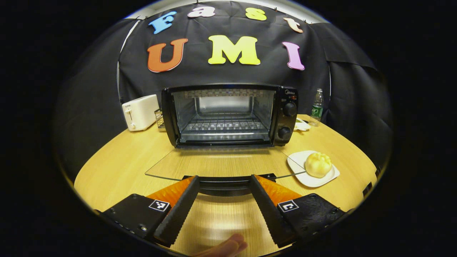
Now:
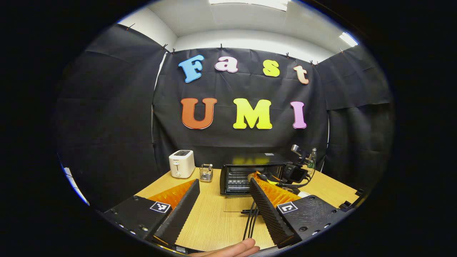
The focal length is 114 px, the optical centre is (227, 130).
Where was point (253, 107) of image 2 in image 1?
[234, 43]
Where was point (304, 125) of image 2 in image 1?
[301, 67]
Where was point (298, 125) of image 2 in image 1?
[294, 66]
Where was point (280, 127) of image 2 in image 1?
[271, 65]
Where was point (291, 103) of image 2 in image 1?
[283, 43]
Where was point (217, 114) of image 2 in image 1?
[188, 52]
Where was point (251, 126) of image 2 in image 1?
[232, 61]
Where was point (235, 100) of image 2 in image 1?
[210, 37]
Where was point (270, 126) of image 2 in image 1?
[257, 62]
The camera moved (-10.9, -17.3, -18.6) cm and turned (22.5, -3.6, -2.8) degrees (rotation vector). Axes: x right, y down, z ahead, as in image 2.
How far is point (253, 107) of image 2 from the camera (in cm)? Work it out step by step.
Match in image 1: (234, 43)
Lens distortion: too large to triangulate
Depth: about 89.5 cm
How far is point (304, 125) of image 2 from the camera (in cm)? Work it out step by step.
Match in image 1: (301, 67)
Lens distortion: too large to triangulate
Depth: about 89.4 cm
